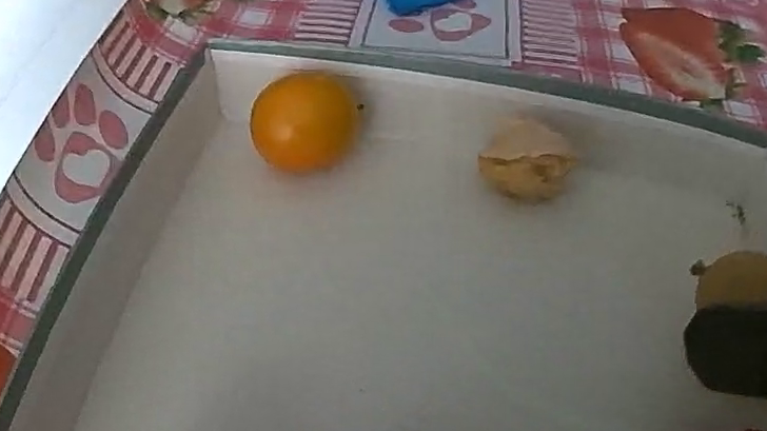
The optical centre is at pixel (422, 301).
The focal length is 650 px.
Give the crumpled pale husk's coordinates in the camera frame, in m, with axes x right, y down, z forward.
(0.036, -0.048, 0.197)

